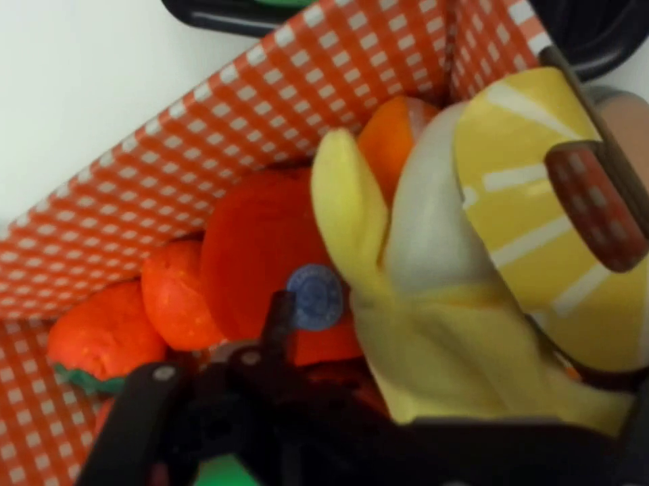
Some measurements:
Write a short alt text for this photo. Toy fruit in a red gingham box
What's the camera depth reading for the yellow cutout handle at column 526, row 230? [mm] About 119 mm.
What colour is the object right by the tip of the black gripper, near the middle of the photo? Red, with a round blue-grey spot
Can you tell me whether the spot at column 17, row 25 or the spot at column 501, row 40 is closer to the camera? The spot at column 501, row 40.
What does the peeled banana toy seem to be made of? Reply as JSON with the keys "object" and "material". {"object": "peeled banana toy", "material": "soft plush fabric"}
